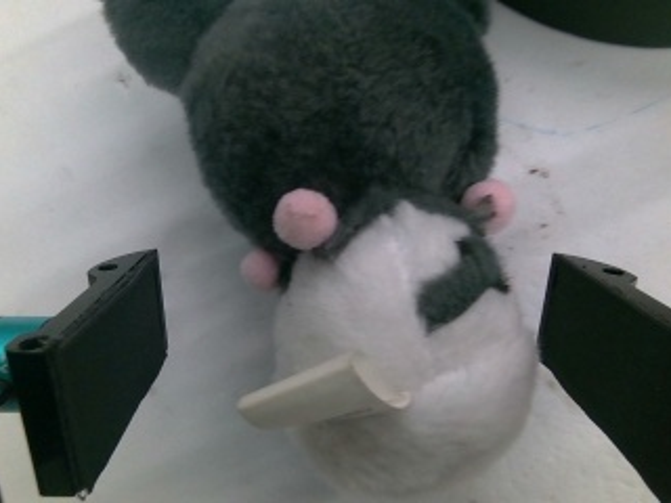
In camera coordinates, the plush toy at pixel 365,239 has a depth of 7.2 cm.
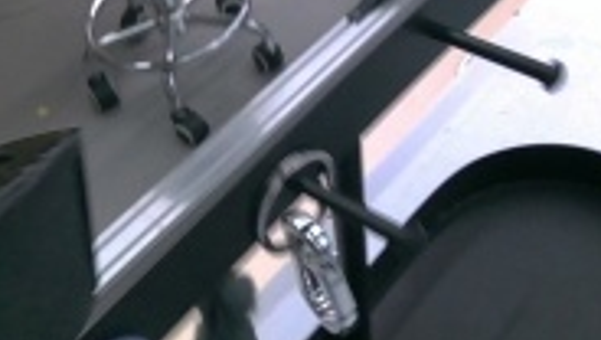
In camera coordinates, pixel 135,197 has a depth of 128.3 cm.
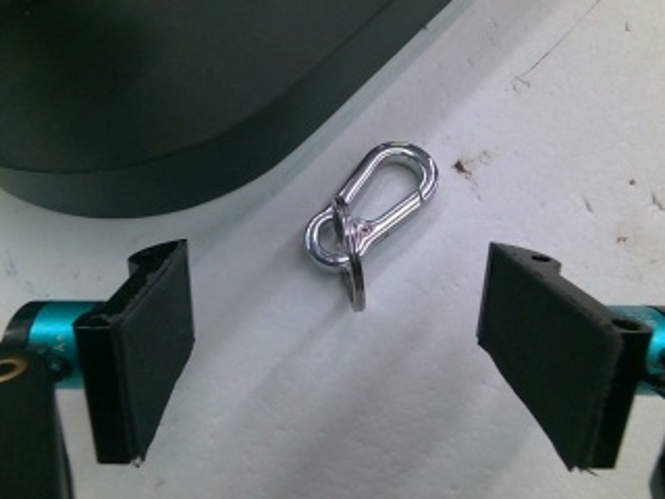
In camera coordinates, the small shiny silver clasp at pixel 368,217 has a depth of 13.8 cm.
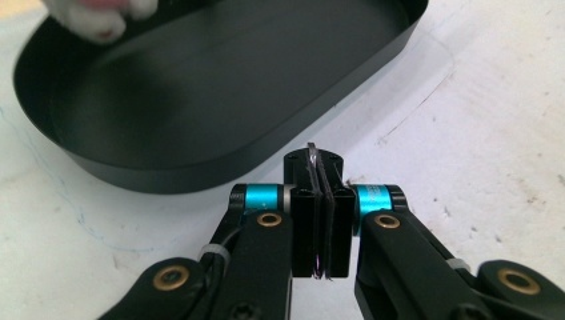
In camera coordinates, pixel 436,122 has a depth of 20.0 cm.
